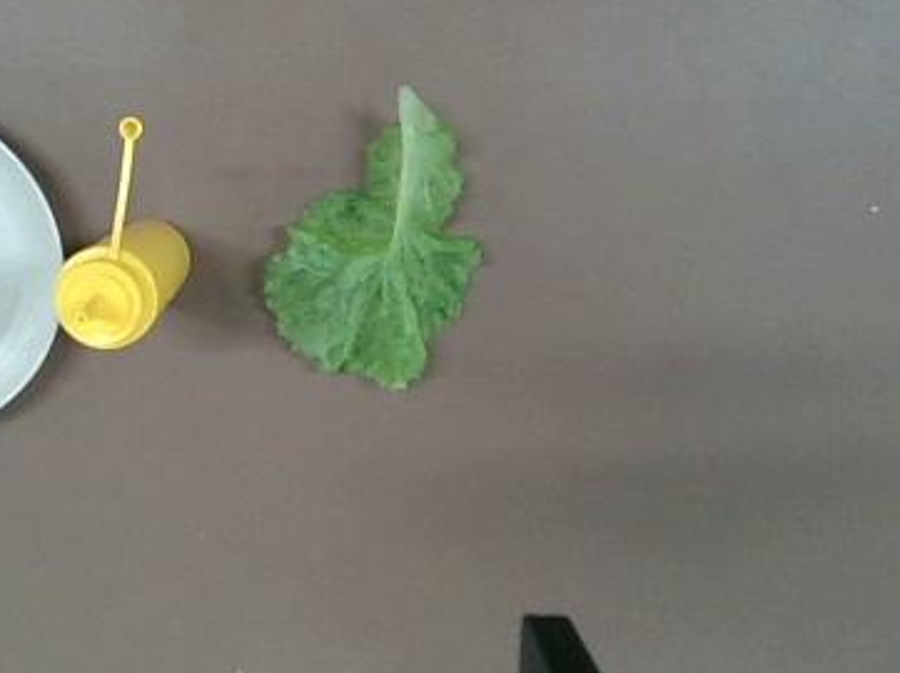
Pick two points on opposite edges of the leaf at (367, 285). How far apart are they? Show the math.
Real size ≈ 13.9 cm
Opposite edges: (310, 357), (460, 170)
Size in the image = √((460 − 310)² + (357 − 170)²) = 240 px
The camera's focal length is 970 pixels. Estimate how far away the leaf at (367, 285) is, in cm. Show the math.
Depth = focal length × real size / size in the image = 970 × 13.9 / 240 = 56.2 cm
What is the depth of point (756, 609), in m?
0.616
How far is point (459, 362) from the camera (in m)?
0.587
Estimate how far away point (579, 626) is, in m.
0.616
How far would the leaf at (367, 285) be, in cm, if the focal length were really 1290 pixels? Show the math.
Depth = focal length × real size / size in the image = 1290 × 13.9 / 240 = 74.7 cm
